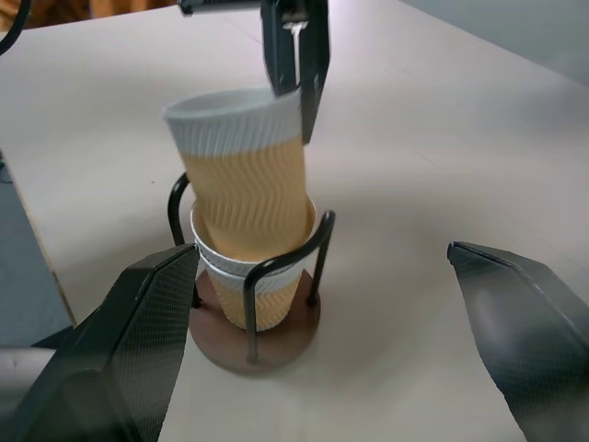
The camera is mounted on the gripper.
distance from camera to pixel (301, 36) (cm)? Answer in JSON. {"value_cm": 16.7}
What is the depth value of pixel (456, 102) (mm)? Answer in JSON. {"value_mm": 532}
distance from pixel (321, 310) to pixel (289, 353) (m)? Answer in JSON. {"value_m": 0.043}
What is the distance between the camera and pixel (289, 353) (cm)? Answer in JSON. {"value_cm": 26.6}
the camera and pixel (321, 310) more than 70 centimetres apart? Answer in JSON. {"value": false}
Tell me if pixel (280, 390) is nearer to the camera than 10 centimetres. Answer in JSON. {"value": false}
